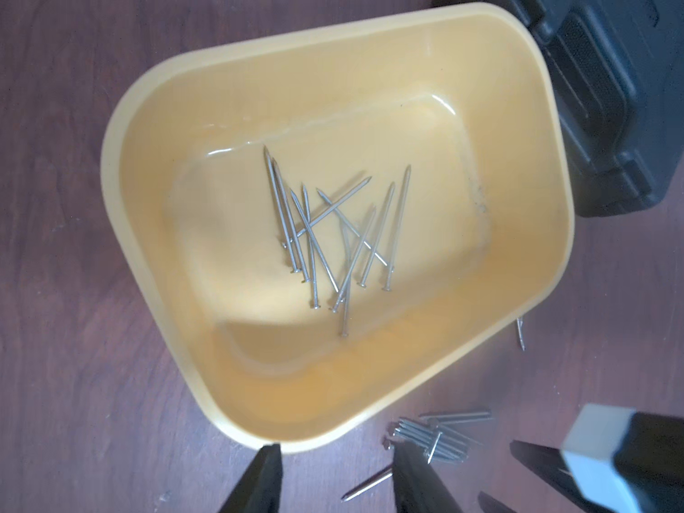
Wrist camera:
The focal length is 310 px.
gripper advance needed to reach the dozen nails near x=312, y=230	0.127 m
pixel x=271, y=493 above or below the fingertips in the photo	Below
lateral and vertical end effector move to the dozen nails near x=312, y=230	Left 0.018 m, up 0.025 m
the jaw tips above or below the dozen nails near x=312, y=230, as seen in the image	Below
